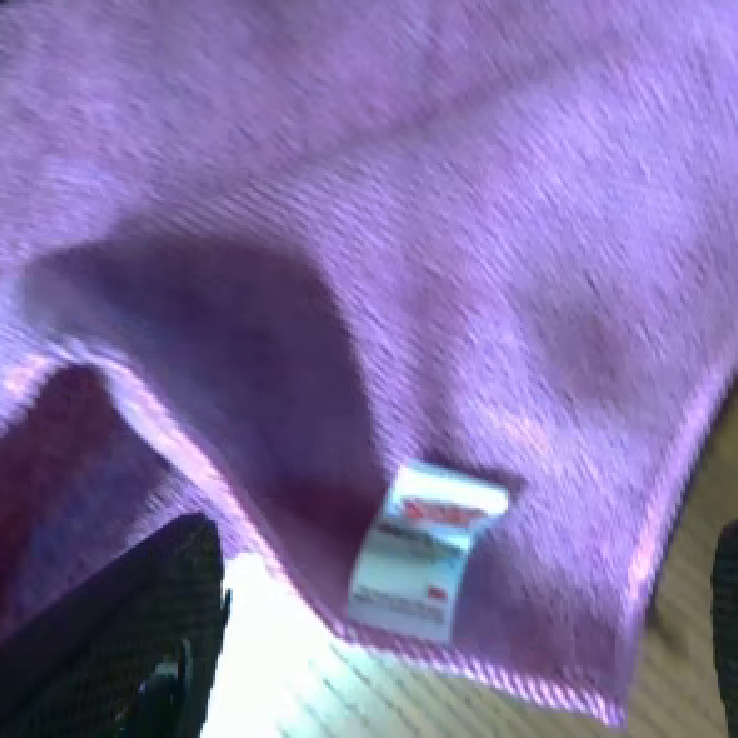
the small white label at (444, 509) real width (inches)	0.8
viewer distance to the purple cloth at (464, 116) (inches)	6.2
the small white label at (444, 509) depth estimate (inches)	6.3
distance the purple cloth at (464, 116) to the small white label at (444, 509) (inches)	3.0
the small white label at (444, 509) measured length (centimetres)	3.3
